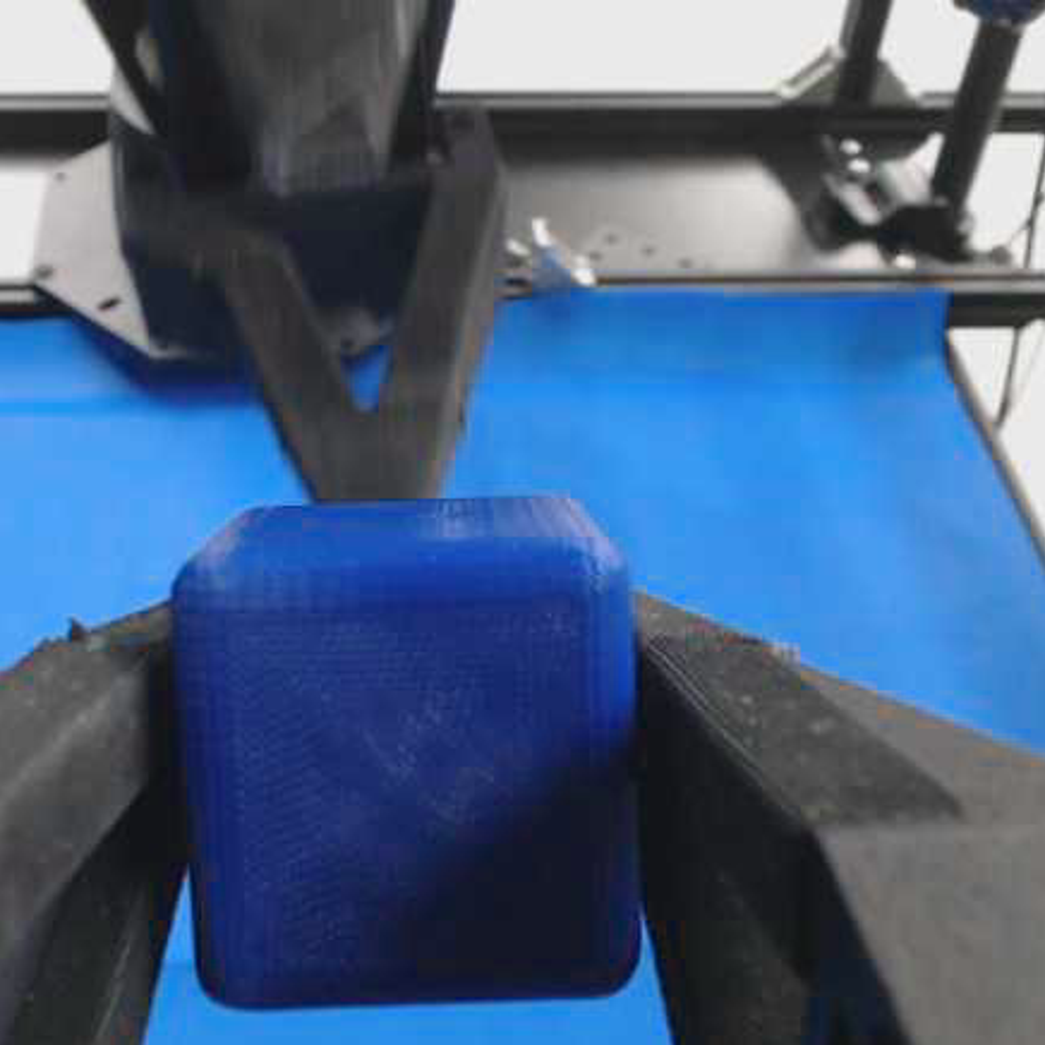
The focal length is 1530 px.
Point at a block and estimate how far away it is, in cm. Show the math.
Position in the image: (408, 672)
Edge pixels: (183, 761), (628, 744)
Apparent size = √((628 - 183)² + (761 - 744)²) = 445 px
Real size ≈ 3.5 cm
Distance = focal length · real size / apparent size = 1530 · 3.5 / 445 = 12.0 cm
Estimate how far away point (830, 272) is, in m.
0.717
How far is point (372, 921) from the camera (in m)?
0.120
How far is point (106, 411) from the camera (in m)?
0.647
